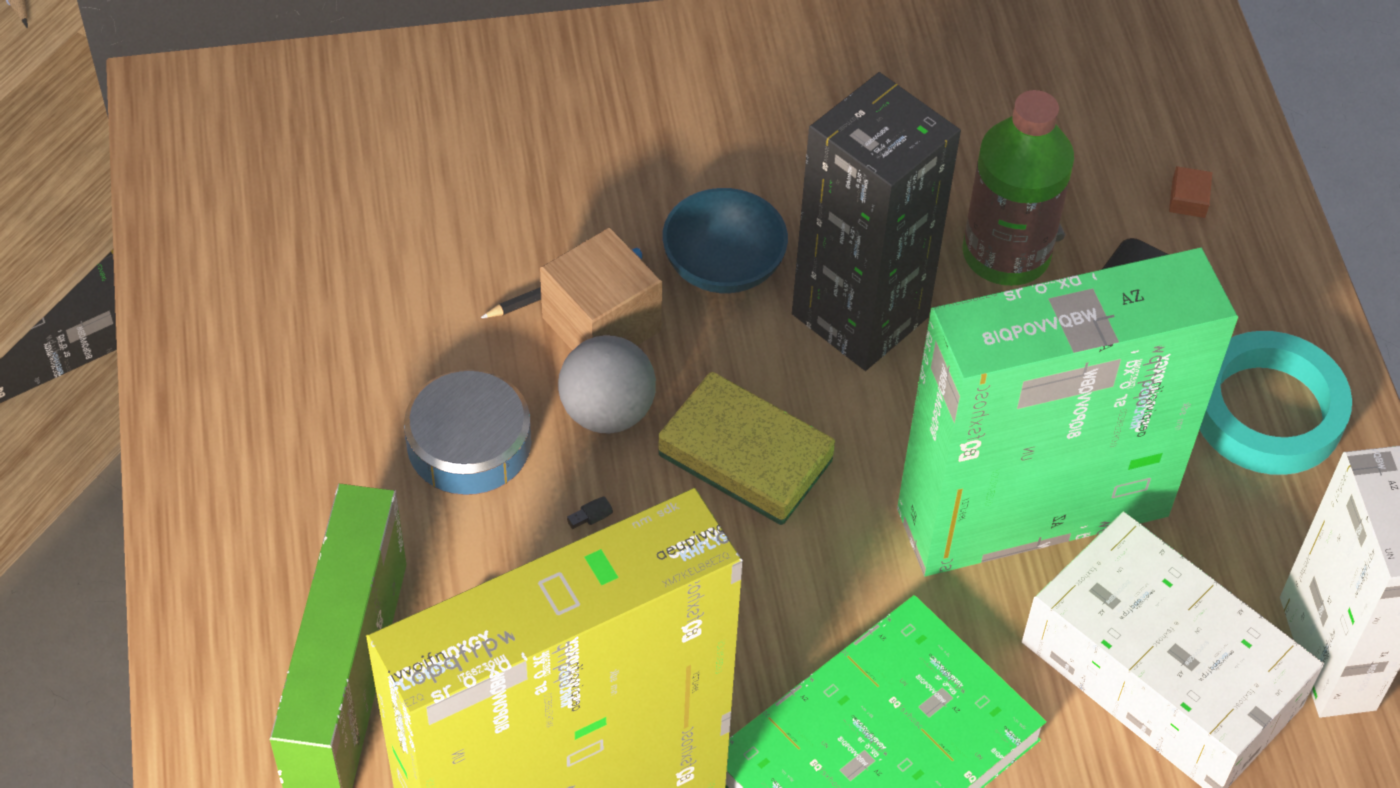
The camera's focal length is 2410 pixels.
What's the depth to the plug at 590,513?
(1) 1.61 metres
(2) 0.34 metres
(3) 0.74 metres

1

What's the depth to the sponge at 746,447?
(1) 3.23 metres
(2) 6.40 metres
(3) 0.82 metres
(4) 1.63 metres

4

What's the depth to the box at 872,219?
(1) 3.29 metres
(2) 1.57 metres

2

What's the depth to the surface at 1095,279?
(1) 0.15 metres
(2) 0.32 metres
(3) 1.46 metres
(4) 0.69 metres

3

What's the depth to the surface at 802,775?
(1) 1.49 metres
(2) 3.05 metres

1

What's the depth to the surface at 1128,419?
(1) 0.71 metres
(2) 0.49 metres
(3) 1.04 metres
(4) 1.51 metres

4

